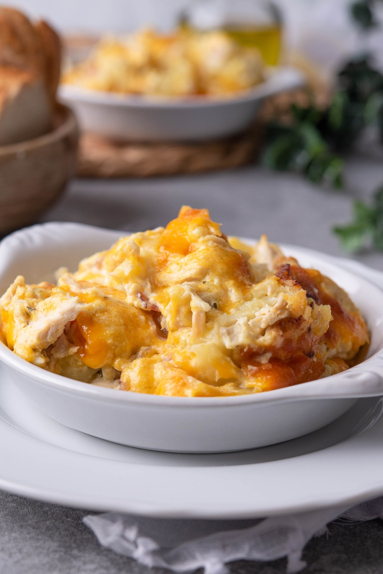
Q: Distance of the woven wicker tray near x=165, y=155 from the lens? Report lengths in m.
A: 0.856
